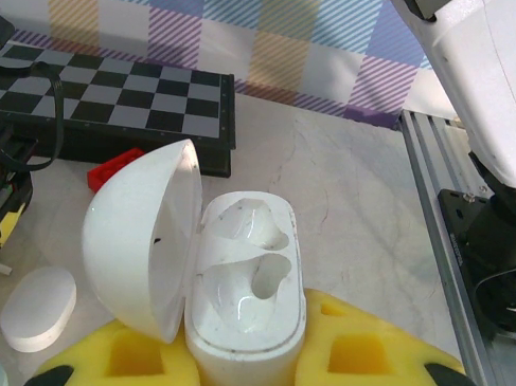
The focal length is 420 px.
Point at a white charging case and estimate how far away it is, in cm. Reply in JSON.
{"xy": [225, 272], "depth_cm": 7.4}
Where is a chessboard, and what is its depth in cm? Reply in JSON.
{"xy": [124, 106], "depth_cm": 47.7}
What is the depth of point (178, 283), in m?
0.07
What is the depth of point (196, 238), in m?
0.08
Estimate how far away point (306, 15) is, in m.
0.64
